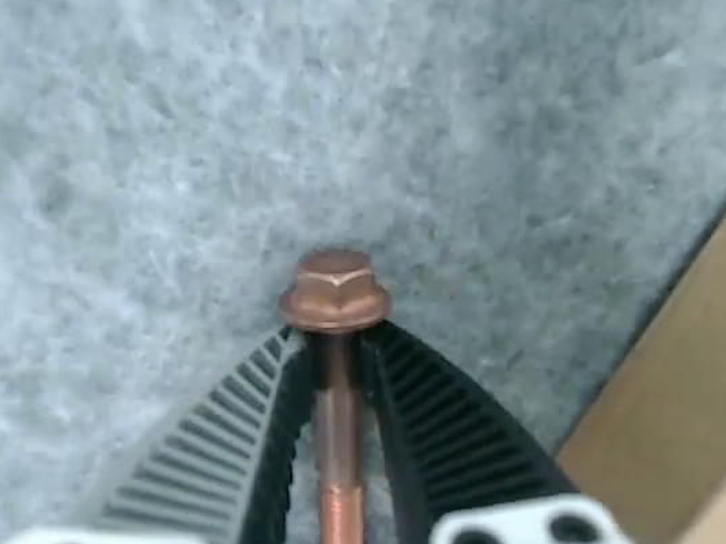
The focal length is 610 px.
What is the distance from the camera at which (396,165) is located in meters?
0.121

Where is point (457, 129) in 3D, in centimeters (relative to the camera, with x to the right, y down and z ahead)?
(1.9, -2.8, 12.1)

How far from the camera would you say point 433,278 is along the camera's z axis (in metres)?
0.128

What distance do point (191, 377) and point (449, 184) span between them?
0.212 feet

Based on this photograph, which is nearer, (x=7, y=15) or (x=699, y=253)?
(x=7, y=15)

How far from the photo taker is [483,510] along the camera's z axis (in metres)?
0.077

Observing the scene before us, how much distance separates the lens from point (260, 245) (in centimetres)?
12.0

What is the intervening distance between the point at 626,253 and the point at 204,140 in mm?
92

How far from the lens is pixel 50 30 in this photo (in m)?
0.105

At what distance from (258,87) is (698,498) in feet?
0.345

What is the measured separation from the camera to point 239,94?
0.113 m

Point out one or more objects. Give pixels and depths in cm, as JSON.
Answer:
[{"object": "bolt", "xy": [337, 301], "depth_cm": 10.9}]

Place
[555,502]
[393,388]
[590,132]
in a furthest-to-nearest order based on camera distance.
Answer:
[590,132], [393,388], [555,502]

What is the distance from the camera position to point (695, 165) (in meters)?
0.132

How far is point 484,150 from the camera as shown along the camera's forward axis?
0.404 feet

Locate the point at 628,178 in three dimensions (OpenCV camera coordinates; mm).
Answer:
(57, -20, 130)

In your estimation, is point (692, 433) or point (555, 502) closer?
point (555, 502)

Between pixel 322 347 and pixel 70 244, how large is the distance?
1.95 inches
